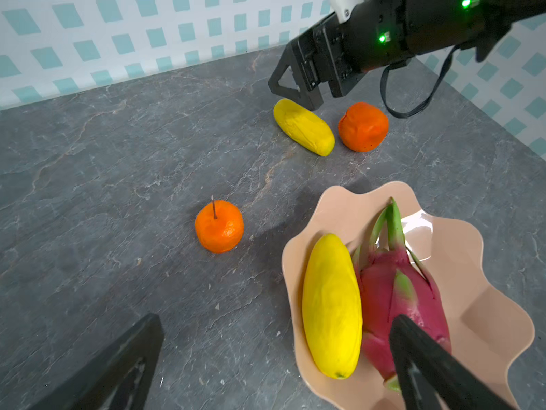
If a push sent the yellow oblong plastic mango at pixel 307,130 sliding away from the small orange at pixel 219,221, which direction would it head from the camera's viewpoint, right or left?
right

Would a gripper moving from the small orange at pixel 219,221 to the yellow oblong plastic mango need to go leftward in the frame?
no

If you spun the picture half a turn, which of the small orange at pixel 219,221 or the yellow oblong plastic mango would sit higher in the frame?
the small orange

